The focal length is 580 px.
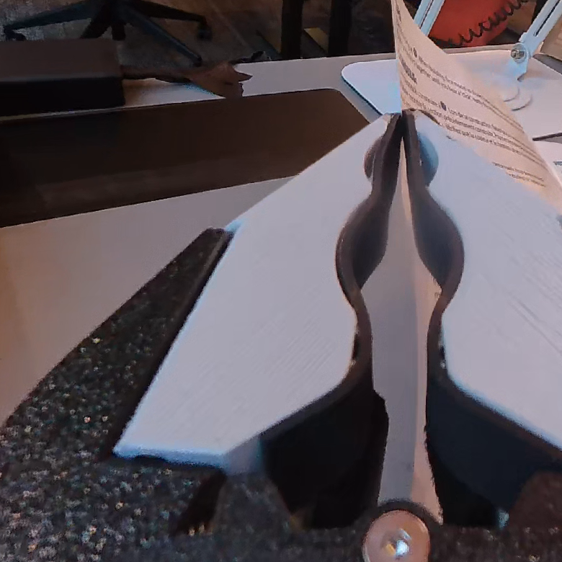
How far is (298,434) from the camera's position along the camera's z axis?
0.234 feet

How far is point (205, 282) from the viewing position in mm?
92

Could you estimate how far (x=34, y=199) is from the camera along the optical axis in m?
0.361

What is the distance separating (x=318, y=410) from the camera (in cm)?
7.2

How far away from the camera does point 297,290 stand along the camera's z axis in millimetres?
88
